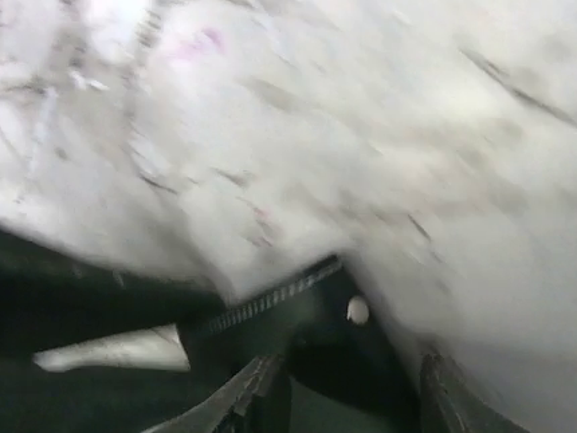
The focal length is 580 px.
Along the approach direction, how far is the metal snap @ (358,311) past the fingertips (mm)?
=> 12 millimeters
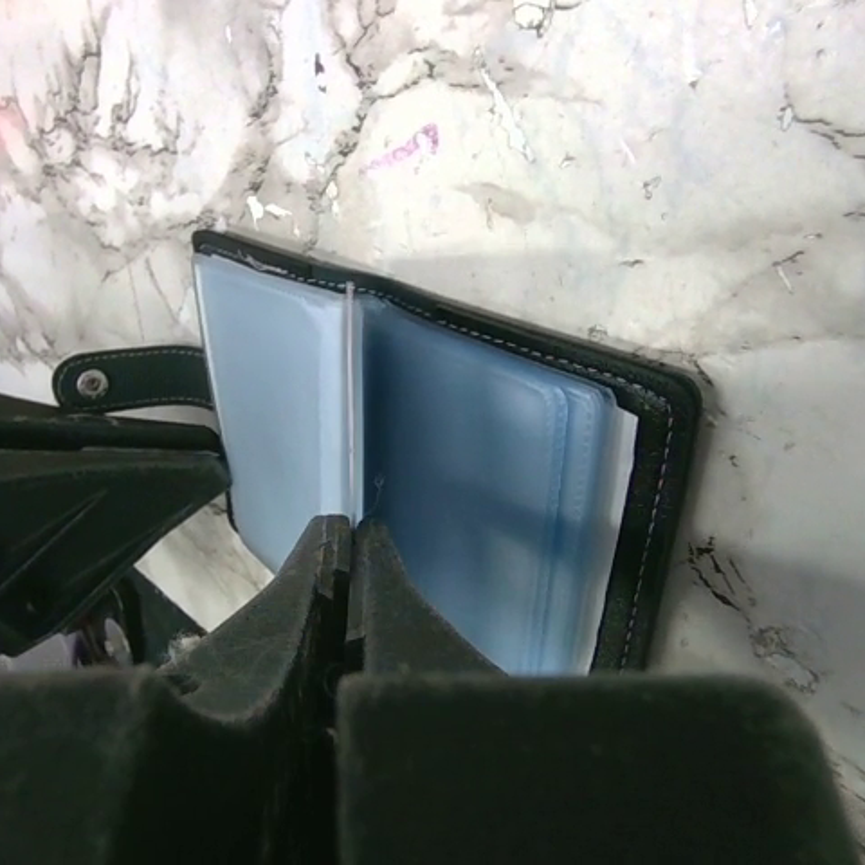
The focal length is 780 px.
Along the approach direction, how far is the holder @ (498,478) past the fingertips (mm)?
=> 15 millimeters
